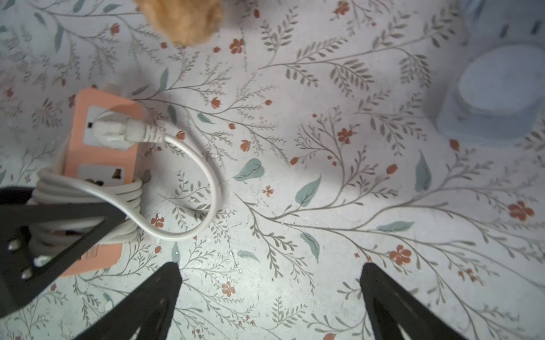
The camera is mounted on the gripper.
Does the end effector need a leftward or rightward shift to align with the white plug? Left.
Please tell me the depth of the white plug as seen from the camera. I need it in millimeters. 179 millimeters.
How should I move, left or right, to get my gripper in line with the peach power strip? Left.
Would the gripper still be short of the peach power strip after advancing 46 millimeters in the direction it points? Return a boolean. True
